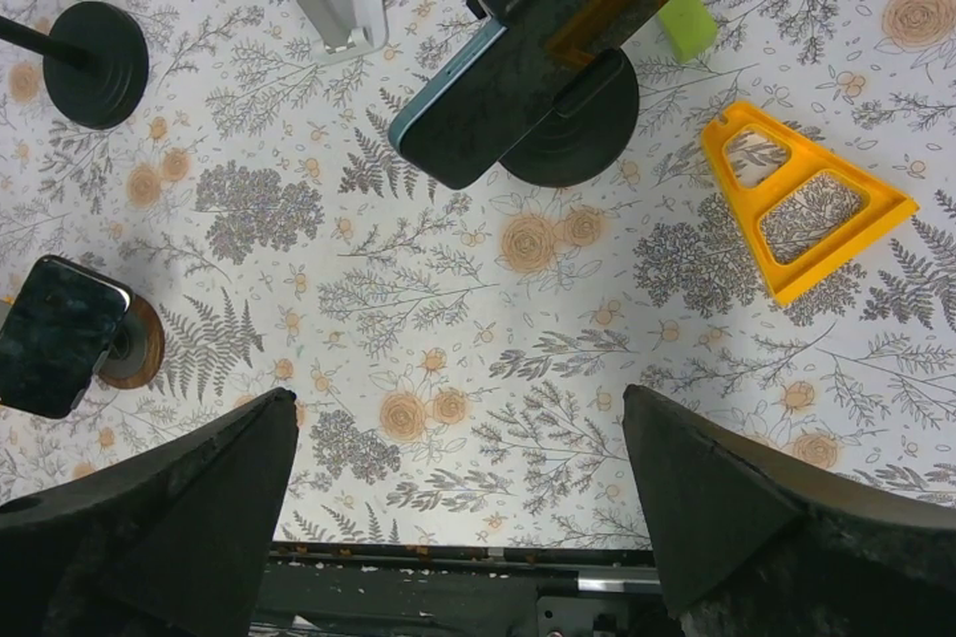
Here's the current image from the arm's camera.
After rotating the picture half a turn, is the green block located at x=693, y=40 on the left or right of the phone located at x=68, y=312? Format: JSON -> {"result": "left"}
Which way would a fan aimed from the green block located at x=693, y=40 at the phone push the air, right or left as seen by the camera? Format: JSON -> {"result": "left"}
